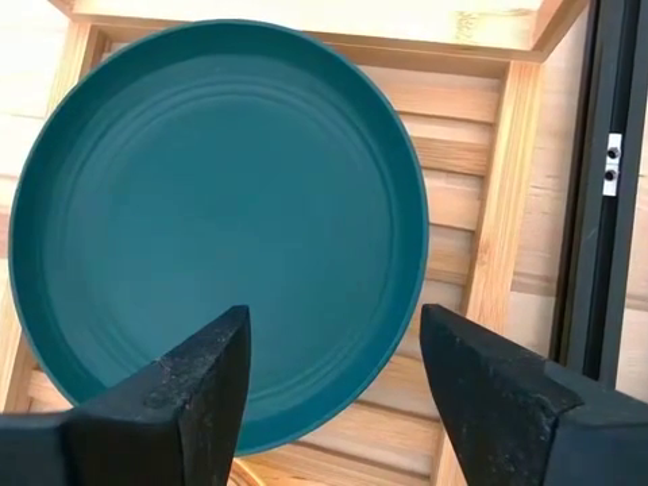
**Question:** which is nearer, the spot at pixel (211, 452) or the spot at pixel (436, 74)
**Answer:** The spot at pixel (211, 452).

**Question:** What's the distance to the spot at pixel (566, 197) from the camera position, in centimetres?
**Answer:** 21.5 cm.

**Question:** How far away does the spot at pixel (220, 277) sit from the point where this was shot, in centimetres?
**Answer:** 21.0 cm.

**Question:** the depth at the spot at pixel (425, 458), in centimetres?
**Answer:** 20.8 cm.

